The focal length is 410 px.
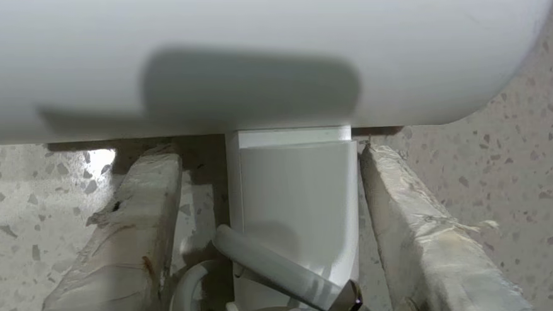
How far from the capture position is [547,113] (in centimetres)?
20.0

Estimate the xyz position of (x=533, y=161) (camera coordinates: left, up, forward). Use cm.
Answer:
(-11.6, -0.3, 19.5)

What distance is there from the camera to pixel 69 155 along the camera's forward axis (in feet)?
0.44

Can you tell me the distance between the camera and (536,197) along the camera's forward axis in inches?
7.64

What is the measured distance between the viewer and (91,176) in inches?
5.31

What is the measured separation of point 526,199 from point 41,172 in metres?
0.20

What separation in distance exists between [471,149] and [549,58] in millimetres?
62

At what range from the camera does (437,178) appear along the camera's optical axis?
179mm

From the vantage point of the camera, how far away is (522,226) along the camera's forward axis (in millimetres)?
190

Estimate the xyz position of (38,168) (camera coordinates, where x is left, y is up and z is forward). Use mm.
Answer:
(81, -4, 130)

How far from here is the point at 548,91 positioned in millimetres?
201

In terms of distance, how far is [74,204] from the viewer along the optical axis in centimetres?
13.2

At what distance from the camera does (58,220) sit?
12.9 centimetres

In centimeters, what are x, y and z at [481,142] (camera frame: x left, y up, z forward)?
(-9.0, 0.6, 18.8)
